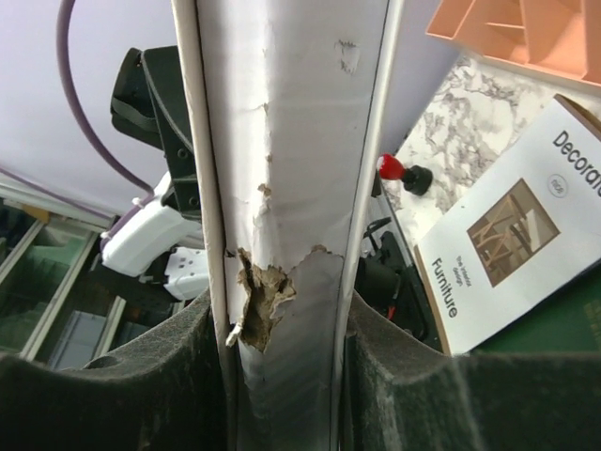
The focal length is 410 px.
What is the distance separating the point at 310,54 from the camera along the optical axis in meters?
0.06

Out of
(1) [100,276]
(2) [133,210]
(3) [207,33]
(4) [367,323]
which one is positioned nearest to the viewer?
(3) [207,33]

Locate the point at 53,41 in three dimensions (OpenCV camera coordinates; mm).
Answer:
(-375, -279, 613)

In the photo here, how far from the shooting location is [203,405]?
0.08m

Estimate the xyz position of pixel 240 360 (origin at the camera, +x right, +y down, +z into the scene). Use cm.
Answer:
(-1.3, 3.0, 8.9)

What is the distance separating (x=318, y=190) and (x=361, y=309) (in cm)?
4.0

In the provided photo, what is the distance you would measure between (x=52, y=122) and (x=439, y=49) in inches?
25.95

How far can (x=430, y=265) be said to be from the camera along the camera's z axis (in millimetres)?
455

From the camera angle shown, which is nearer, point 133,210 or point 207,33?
point 207,33

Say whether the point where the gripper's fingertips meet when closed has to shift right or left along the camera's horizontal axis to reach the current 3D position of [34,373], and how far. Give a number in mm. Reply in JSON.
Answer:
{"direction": "left", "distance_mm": 18}

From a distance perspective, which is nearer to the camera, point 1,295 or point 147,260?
point 147,260

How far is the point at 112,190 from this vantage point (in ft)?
2.52

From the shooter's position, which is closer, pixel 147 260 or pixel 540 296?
pixel 540 296

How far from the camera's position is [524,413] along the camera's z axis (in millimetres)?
30

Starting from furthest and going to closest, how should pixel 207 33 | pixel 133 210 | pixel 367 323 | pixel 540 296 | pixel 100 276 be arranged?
pixel 100 276, pixel 133 210, pixel 540 296, pixel 367 323, pixel 207 33

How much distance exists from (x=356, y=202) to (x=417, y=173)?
1.744 ft

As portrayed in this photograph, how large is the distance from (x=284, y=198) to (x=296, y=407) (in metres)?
0.06

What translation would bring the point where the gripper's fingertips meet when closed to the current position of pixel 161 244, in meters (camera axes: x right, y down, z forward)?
(-0.157, 0.003, 0.327)

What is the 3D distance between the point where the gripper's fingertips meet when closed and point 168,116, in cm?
13.6

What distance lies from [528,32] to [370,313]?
41.4cm

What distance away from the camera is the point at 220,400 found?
0.10 metres

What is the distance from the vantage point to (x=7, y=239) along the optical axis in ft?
8.24

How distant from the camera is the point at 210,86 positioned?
6.8cm

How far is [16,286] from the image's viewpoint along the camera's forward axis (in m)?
2.28

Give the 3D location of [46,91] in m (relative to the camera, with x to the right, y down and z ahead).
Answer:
(-0.415, -0.218, 0.658)

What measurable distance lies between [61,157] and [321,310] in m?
0.79

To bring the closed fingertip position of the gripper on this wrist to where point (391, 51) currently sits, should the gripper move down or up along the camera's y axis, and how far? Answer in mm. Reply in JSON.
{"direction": "up", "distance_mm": 49}
